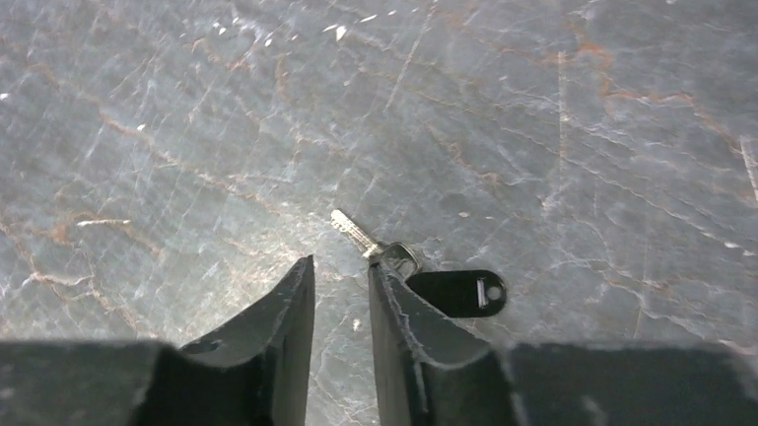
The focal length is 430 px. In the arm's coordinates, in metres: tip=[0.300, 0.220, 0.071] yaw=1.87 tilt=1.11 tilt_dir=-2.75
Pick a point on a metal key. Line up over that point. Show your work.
Metal key: at (395, 252)
Spot straight below the gripper: (364, 278)
Gap right in the picture ≈ 0.016 m
Gap up in the picture ≈ 0.013 m
Picture right, in the arm's axes = (cos(yaw), sin(yaw)) = (cos(1.87), sin(1.87)) = (-0.295, 0.956)
Picture up, in the arm's axes = (-sin(yaw), cos(yaw)) = (-0.956, -0.295)
Move = gap right * picture right + gap up * picture up = 0.016 * (-0.295, 0.956) + 0.013 * (-0.956, -0.295) = (-0.017, 0.011) m
Goal = tip + move = (0.300, 0.220) + (-0.017, 0.011) = (0.283, 0.231) m
Length of the move = sqrt((-0.017)^2 + 0.011^2) = 0.02025 m
Lined up already (within 0.02 m)? 0.02025 >= 0.02, so no
